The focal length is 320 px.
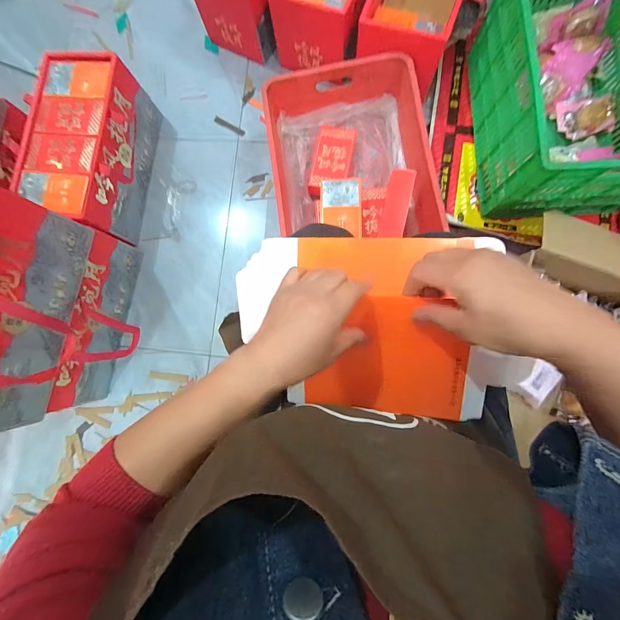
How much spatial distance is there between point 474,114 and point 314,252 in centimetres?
77.7

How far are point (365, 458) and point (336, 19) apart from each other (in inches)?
36.52

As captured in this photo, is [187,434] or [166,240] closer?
[187,434]

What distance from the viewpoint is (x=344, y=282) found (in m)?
0.283

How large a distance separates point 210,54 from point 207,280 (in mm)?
733

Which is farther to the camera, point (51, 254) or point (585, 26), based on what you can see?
point (585, 26)

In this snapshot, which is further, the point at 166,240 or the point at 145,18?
the point at 145,18

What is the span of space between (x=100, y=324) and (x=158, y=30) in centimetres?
96.9

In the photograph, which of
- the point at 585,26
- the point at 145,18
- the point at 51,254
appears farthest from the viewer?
the point at 145,18

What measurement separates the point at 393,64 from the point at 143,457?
93.3 centimetres

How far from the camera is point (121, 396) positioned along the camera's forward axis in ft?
2.715

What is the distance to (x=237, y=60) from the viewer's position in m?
0.944

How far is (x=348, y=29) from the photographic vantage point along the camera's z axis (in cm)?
73.2

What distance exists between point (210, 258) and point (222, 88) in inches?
21.45

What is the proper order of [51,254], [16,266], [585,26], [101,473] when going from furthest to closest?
[585,26], [51,254], [16,266], [101,473]

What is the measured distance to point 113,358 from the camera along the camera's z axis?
0.815 metres

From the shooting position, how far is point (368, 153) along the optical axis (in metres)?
0.841

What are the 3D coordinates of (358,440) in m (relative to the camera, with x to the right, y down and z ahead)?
(0.030, 0.082, 0.207)

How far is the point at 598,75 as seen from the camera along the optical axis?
2.648 ft

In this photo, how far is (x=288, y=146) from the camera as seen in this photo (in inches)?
33.34

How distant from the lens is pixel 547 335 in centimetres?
21.2

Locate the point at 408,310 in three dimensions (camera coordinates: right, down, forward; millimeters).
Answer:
(91, 0, 304)

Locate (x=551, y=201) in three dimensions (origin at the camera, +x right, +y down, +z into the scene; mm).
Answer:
(561, -254, 752)
